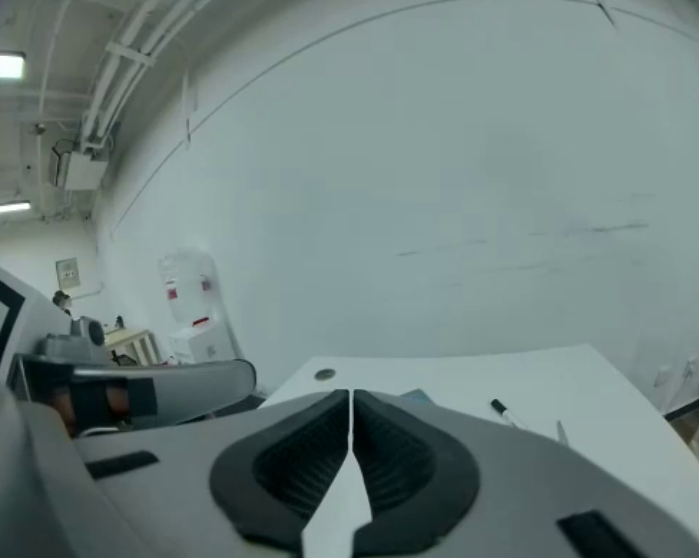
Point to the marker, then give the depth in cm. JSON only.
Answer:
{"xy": [500, 408], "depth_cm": 33.5}

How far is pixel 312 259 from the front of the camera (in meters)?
0.955

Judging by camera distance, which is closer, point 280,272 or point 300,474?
point 300,474

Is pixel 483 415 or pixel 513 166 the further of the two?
pixel 513 166

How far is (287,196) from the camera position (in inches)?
37.17

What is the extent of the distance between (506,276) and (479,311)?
0.157 m

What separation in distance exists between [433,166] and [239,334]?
1367mm

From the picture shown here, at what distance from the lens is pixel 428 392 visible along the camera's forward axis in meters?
0.464

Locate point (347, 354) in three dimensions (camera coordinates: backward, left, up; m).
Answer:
(-0.963, 0.010, -0.346)

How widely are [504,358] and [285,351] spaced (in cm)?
100.5

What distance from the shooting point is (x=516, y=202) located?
609 mm

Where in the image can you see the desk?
(577, 375)

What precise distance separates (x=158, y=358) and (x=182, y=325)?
5.358 feet

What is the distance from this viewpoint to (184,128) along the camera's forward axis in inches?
45.83

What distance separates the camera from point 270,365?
1.192 meters

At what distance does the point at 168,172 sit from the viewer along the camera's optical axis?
4.319 feet

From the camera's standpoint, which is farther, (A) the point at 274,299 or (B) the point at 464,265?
(A) the point at 274,299

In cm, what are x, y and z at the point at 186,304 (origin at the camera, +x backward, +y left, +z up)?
(-112.3, 97.9, -14.8)

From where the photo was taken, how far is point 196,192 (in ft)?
3.936
